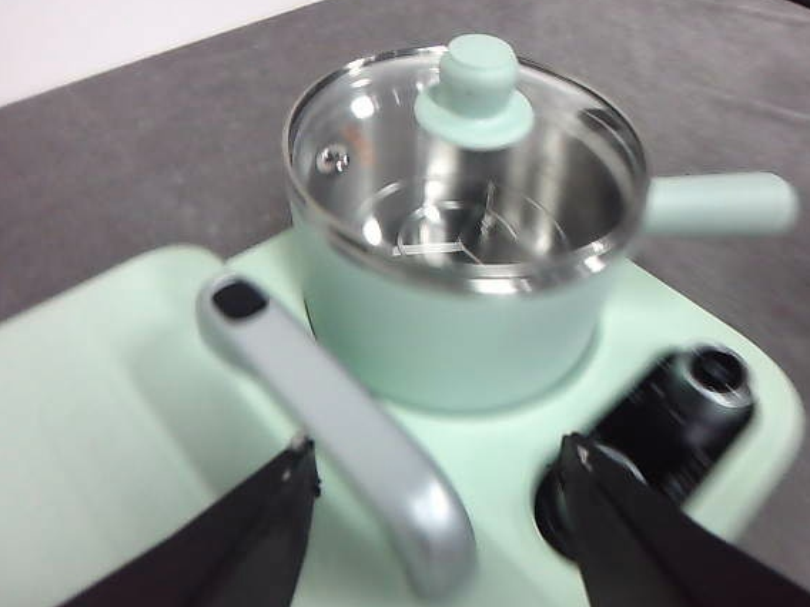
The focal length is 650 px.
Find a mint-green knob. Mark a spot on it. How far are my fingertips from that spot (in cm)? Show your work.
Where the fingertips would meet: at (439, 431), depth: about 13.3 cm
Mint-green knob: at (475, 109), depth: about 25.6 cm
Forward = object depth - fingertip depth = 25.6 - 13.3 = 12.3 cm
Right of the fingertips: about 1.4 cm
Down from the fingertips: about -10.3 cm
Total distance = sqrt(forward^2 + right^2 + down^2) = sqrt(12.3^2 + 1.4^2 + (-10.3)^2) = 16.1 cm
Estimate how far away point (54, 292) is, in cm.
39.5
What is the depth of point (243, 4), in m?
0.613
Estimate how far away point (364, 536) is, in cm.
22.2
